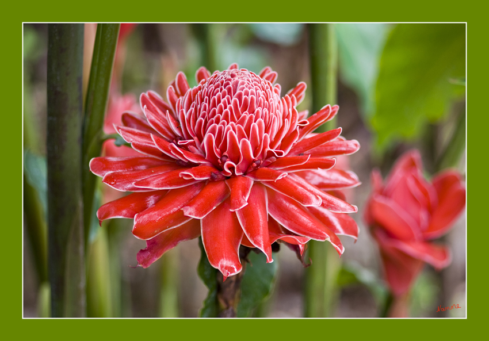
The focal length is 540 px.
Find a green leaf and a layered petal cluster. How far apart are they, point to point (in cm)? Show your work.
Green leaf: pixel (417, 79), depth ≈ 49.2 cm
Layered petal cluster: pixel (230, 170), depth ≈ 27.2 cm
Gap across the image ≈ 18.5 cm
Depth gap = 49.2 − 27.2 = 22.0 cm
Total distance = √(gap across the image² + depth gap²) = √(18.5² + 22.0²) = 28.7 cm
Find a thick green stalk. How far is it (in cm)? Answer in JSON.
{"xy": [65, 171], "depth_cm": 31.5}
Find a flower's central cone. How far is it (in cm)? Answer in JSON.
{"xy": [237, 118], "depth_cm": 27.4}
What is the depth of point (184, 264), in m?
0.689
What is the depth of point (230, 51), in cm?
66.2
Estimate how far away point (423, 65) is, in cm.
48.4
